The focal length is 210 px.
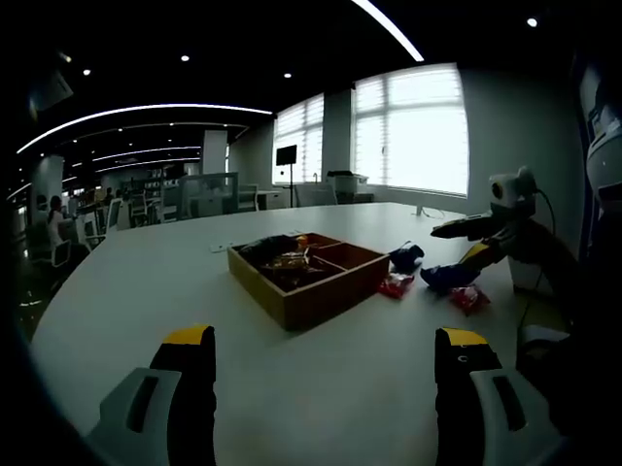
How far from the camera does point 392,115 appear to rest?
230.6 cm

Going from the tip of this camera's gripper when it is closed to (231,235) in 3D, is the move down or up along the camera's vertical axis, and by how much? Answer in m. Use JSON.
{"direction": "up", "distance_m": 0.053}

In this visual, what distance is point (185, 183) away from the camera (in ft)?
3.63

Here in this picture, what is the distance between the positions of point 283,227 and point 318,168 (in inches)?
120.14

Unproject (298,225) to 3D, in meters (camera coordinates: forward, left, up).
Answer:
(0.765, 0.087, 0.040)

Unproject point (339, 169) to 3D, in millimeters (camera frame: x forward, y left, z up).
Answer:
(3104, -281, 1058)

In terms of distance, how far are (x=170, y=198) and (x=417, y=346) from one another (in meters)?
3.06

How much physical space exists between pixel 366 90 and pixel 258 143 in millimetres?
3389

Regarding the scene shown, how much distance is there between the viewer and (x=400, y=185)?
2469mm

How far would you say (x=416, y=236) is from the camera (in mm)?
650

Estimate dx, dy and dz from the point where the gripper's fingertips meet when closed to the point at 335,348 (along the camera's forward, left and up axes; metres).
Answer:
(0.060, -0.017, -0.063)

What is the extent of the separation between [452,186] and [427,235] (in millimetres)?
1807

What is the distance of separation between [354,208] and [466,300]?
3.884ft

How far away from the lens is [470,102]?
1.47m

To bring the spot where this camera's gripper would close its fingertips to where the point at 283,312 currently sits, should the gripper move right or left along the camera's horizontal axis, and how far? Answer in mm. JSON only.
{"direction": "left", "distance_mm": 38}

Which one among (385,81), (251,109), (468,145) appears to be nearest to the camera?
(468,145)

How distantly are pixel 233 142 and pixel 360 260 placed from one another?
7043 mm

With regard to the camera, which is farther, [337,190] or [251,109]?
[251,109]

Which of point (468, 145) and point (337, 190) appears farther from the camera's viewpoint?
point (337, 190)

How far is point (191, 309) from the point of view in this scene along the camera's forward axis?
0.727 feet

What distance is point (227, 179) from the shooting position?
4.069ft

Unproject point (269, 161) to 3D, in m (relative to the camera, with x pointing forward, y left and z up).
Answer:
(4.553, 1.251, 1.789)

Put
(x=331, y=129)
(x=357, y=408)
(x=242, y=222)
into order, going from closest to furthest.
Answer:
1. (x=357, y=408)
2. (x=242, y=222)
3. (x=331, y=129)

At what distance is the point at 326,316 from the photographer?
0.24 metres

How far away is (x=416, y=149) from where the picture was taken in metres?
2.19

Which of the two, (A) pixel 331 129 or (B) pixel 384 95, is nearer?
(B) pixel 384 95

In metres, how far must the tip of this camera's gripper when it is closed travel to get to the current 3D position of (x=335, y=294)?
0.13
